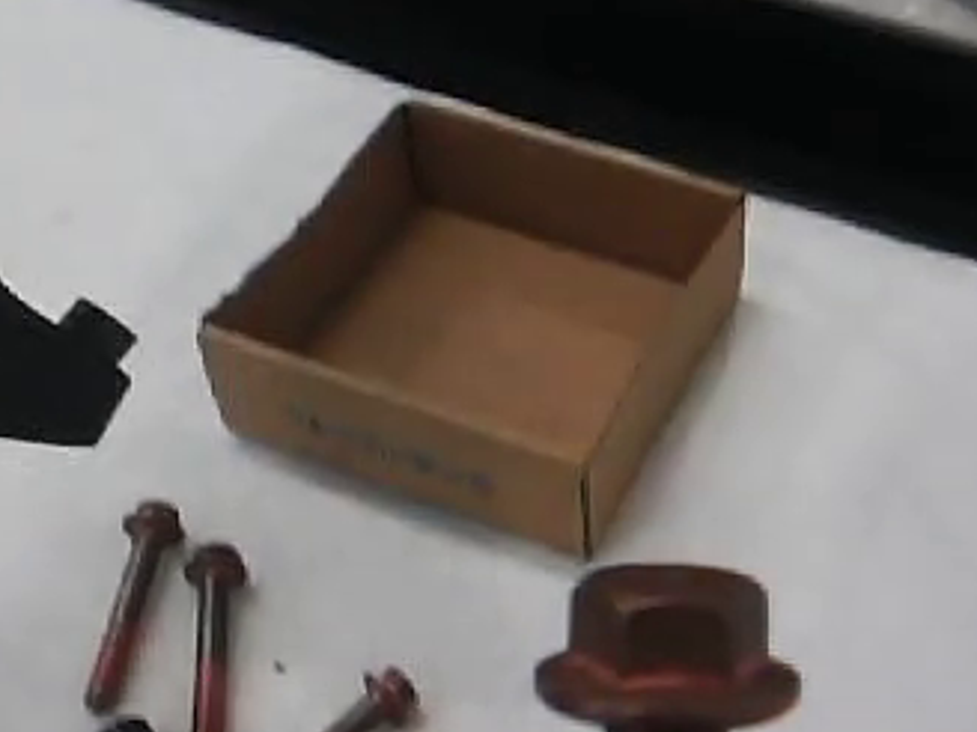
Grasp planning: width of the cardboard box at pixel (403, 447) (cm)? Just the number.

16.2

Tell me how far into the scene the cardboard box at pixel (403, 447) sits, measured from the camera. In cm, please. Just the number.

50.0

